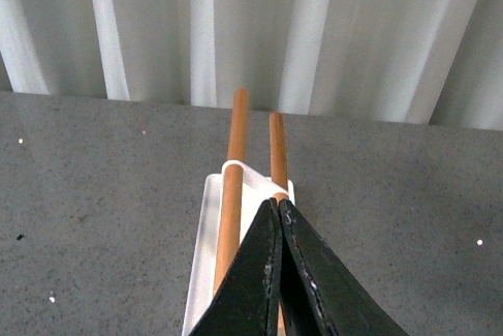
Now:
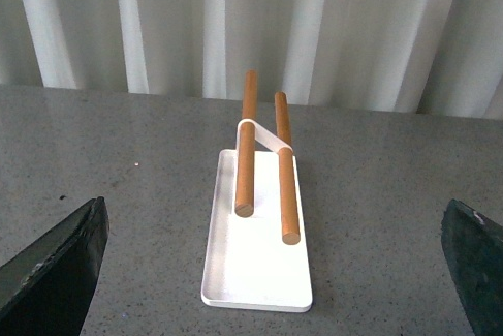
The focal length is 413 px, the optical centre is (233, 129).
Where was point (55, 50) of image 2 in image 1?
[22, 52]
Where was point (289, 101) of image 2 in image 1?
[287, 113]
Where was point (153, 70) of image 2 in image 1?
[133, 76]
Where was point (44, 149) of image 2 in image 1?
[5, 172]
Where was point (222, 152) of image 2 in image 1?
[209, 177]
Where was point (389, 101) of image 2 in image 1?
[400, 111]
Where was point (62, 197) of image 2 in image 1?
[20, 237]
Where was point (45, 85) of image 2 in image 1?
[14, 89]
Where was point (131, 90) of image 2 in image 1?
[110, 96]
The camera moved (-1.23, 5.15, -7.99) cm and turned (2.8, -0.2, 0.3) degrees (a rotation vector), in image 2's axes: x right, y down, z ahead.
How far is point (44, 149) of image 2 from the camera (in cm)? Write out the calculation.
In image 1: (5, 172)
Lens distortion: small
Corrected for the turn = (5, 172) rotated by (-2.8, 0.2, -0.3) degrees = (6, 194)
Shift in y = 194 - 149 = 45 px
Pixels from centre = 194 - 129 = 65 px
Depth = (focal length × move down - pixels from centre × move ahead) / shift = (413 × 5.15 - 65 × (-7.99)) / 45 = (2126.95 - (-519.35)) / 45 = 2646.3 / 45 = 58.8 cm
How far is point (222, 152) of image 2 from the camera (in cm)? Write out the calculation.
In image 1: (209, 177)
Lens distortion: small
Corrected for the turn = (209, 177) rotated by (-2.8, 0.2, -0.3) degrees = (211, 198)
Shift in y = 198 - 152 = 46 px
Pixels from centre = 198 - 129 = 69 px
Depth = (focal length × move down - pixels from centre × move ahead) / shift = (413 × 5.15 - 69 × (-7.99)) / 46 = (2126.95 - (-551.31)) / 46 = 2678.26 / 46 = 58.2 cm
